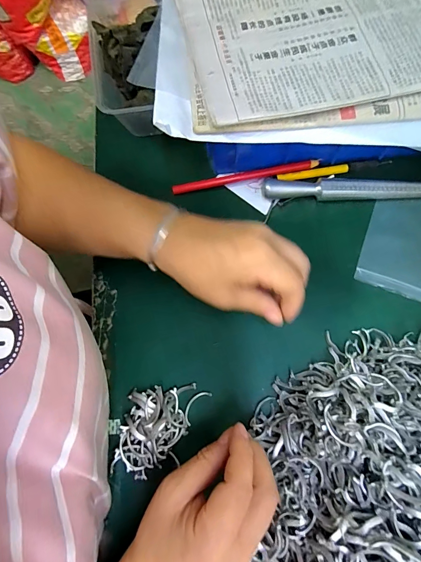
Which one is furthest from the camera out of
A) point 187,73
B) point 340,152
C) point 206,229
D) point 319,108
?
point 340,152

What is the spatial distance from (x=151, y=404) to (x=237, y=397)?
0.260 feet

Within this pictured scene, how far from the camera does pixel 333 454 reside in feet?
0.792

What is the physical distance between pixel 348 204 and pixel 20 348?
33.2 centimetres

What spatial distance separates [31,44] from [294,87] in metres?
1.535

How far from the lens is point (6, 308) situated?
0.564ft

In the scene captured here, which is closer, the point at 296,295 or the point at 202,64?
the point at 296,295

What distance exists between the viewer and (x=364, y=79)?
0.267 metres

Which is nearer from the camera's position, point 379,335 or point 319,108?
point 319,108

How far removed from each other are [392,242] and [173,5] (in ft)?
1.061

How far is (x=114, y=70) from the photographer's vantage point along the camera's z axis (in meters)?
0.350

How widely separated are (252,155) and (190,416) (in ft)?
0.925

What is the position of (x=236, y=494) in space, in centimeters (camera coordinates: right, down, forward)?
(1.6, 13.1, 19.7)

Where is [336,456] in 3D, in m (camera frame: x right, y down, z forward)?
(0.095, 0.132, 0.240)

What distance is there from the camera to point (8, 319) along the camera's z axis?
0.558ft

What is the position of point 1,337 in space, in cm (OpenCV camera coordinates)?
(-10.5, 2.9, 16.5)

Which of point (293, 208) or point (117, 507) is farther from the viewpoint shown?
point (293, 208)

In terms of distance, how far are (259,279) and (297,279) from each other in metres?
0.030

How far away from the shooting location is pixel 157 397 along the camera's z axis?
29.6 cm

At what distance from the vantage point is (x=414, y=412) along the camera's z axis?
24.8 cm

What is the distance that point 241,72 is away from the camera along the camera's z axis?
0.277m

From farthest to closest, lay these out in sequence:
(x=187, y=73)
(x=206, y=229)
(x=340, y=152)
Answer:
(x=340, y=152) > (x=187, y=73) > (x=206, y=229)

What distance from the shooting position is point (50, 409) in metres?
0.195
